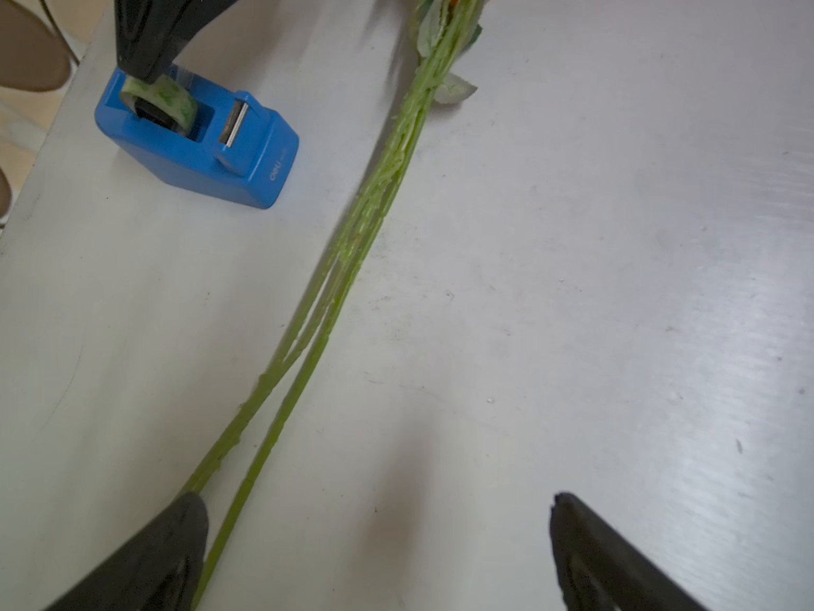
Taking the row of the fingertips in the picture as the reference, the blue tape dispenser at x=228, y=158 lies above it.
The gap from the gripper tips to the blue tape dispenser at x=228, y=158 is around 0.184 m.
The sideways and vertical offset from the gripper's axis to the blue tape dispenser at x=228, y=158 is 0.083 m to the left and 0.072 m up.
